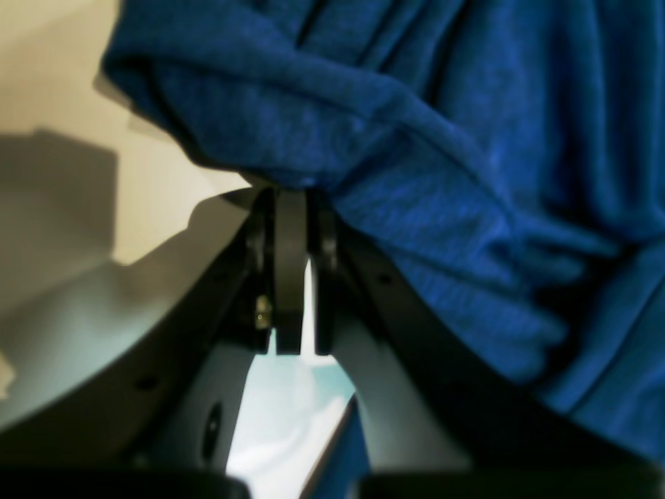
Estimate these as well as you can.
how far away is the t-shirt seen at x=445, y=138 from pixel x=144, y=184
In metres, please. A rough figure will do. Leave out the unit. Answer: 0.08
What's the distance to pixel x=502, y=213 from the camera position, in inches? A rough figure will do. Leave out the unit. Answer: 5
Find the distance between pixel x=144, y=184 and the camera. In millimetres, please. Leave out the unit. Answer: 101
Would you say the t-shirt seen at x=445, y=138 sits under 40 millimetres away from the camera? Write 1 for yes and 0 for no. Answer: 0
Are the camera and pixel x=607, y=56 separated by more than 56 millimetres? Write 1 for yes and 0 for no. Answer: 1
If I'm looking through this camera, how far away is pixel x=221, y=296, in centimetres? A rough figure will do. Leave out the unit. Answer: 8
